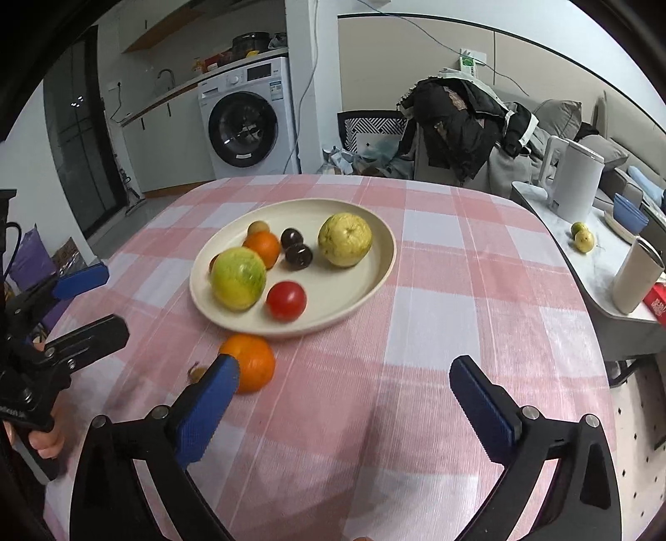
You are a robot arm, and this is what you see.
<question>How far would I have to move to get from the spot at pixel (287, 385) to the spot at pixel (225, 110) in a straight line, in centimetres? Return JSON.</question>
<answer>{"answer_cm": 210.6}</answer>
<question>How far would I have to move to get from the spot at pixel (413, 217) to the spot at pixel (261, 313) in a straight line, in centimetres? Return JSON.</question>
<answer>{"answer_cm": 21.9}</answer>
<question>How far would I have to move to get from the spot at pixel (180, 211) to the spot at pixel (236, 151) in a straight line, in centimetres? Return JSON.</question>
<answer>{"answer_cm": 167.6}</answer>
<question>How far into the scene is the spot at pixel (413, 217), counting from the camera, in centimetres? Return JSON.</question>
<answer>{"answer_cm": 31.0}</answer>
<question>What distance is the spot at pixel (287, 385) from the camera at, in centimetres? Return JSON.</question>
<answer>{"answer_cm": 16.3}</answer>
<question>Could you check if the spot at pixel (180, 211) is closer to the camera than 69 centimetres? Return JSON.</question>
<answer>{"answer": true}</answer>
